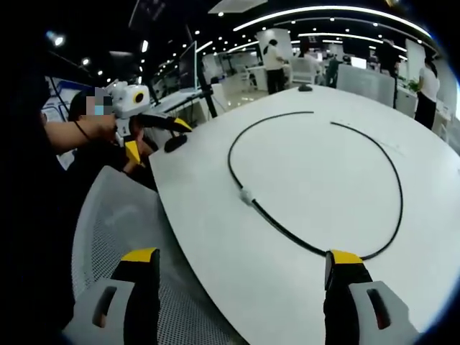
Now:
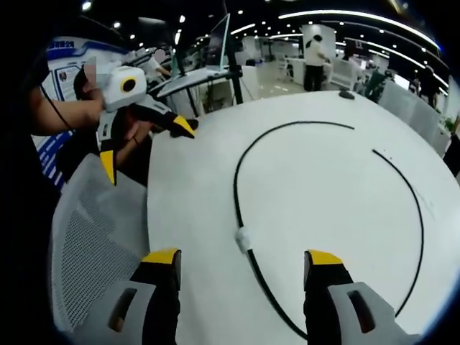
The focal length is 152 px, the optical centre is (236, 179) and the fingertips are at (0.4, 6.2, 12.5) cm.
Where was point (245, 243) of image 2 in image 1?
[249, 196]
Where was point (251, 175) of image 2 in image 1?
[242, 160]
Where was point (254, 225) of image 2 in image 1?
[254, 186]
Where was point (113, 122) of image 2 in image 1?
[129, 126]
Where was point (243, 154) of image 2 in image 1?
[230, 148]
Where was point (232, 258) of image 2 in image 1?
[241, 212]
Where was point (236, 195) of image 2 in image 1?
[233, 172]
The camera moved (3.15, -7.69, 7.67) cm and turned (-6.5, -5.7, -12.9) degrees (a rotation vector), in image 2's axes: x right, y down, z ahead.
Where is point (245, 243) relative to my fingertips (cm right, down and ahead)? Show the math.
Same point in image 1: (249, 196)
Lens distortion: small
Corrected for the turn = (249, 196) rotated by (6.5, 5.7, 12.9) degrees = (262, 183)
Shift in y = 183 - 243 = -60 px
Pixels from centre = 183 - 179 = 4 px
Depth = (focal length × move down - pixels from centre × move ahead) / shift = (152 × (-7.69) - 4 × 7.67) / (-60) = (-1168.88 - 30.68) / (-60) = -1199.56 / (-60) = 20.0 cm
Right of the camera ≈ 1.2 cm
Down from the camera ≈ 9.0 cm
From the fingertips = (right, down, depth) - fingertips = (1.2, 9.0, 20.0) - (0.4, 6.2, 12.5) = (0.8, 2.8, 7.5) cm
Between the fingers? no
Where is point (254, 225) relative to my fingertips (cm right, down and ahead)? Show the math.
Same point in image 1: (254, 186)
Lens distortion: small
Corrected for the turn = (254, 186) rotated by (6.5, 5.7, 12.9) degrees = (269, 174)
Shift in y = 174 - 225 = -51 px
Pixels from centre = 174 - 179 = -5 px
Depth = (focal length × move down - pixels from centre × move ahead) / shift = (152 × (-7.69) - (-5) × 7.67) / (-51) = (-1168.88 - (-38.35)) / (-51) = -1130.53 / (-51) = 22.2 cm
Right of the camera ≈ 2.6 cm
Down from the camera ≈ 7.0 cm
From the fingertips = (right, down, depth) - fingertips = (2.6, 7.0, 22.2) - (0.4, 6.2, 12.5) = (2.2, 0.8, 9.7) cm
Between the fingers? no
